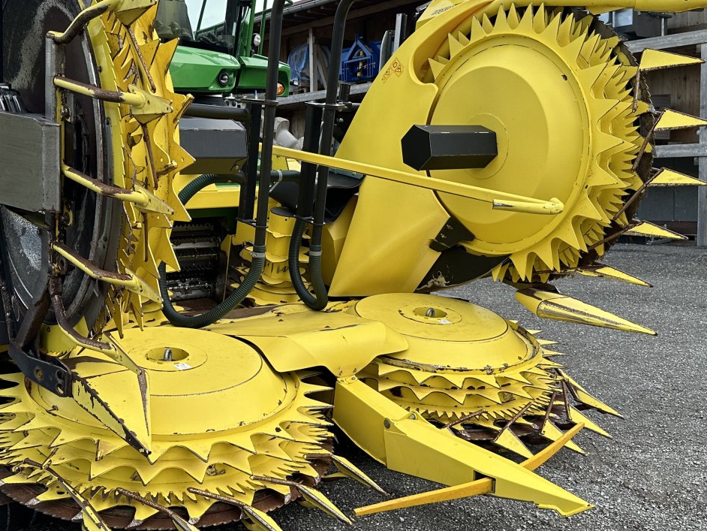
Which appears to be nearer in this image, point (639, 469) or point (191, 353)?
point (191, 353)

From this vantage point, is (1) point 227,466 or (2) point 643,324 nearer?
(1) point 227,466

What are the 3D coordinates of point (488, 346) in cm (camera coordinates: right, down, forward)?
(44, 27, 262)

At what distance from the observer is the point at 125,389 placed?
1.91 metres

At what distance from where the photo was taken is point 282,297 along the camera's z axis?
309 centimetres

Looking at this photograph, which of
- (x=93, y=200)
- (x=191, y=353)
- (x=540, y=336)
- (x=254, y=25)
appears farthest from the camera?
(x=540, y=336)

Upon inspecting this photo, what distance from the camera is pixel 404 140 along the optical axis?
2505 mm

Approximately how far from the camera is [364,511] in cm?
197

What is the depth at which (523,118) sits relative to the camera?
2.58 metres

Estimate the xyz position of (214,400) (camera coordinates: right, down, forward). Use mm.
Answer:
(-354, 343, 1968)

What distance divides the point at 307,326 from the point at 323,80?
39.7 ft

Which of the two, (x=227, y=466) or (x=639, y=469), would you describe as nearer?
(x=227, y=466)

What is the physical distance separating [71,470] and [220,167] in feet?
3.65

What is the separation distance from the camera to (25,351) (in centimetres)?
196

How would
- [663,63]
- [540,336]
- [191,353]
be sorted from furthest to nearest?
[540,336] → [663,63] → [191,353]

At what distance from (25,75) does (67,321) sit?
62cm

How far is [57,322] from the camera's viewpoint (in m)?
1.81

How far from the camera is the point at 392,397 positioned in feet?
8.38

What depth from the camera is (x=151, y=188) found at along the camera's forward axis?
5.22 feet

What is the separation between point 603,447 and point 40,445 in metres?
2.03

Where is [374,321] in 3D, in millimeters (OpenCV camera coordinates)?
(66, 188, 2627)

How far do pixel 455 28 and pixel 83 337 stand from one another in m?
1.81

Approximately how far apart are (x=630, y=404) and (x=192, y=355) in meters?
2.19
